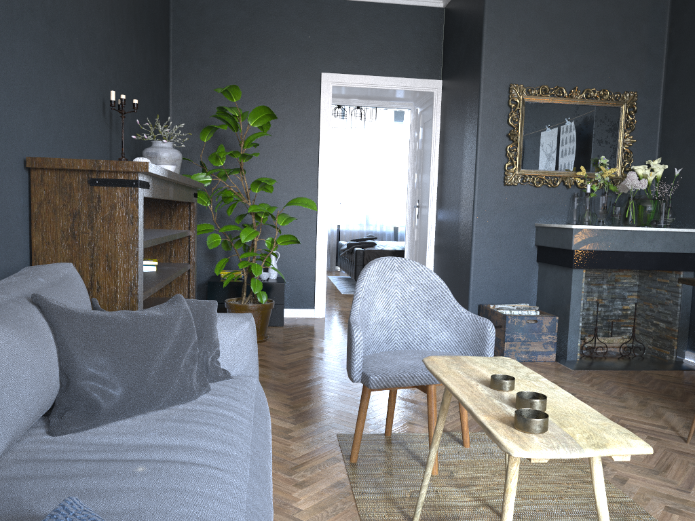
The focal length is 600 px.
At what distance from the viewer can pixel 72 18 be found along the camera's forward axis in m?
2.83

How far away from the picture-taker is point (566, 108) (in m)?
4.67

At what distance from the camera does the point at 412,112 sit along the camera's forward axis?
6.63 meters

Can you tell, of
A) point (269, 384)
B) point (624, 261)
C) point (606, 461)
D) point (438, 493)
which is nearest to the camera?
point (438, 493)

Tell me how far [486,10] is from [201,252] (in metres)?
3.17

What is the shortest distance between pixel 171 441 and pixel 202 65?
15.1ft

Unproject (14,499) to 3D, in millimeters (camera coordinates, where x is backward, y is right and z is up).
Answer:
(-1169, -646, -446)

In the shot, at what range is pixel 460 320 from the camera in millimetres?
2611

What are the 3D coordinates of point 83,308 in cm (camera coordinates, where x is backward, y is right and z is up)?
(-187, -82, -12)

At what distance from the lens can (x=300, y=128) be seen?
18.3 feet

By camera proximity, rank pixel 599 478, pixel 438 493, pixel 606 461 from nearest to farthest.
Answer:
1. pixel 599 478
2. pixel 438 493
3. pixel 606 461

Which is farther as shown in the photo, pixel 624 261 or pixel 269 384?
pixel 624 261

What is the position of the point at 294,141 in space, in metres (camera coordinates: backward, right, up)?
(-5.58, -0.49, 1.19)

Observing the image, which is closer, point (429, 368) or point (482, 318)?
point (429, 368)

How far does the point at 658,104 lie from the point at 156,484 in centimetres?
487

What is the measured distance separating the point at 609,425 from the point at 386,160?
9153 mm

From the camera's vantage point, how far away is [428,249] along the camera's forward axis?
581 cm

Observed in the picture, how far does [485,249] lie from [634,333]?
1253mm

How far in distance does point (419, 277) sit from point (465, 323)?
281 mm

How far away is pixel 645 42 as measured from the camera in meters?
4.72

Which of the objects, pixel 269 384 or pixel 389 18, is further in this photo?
pixel 389 18

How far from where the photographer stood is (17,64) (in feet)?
7.33

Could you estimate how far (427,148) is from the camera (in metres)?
6.28
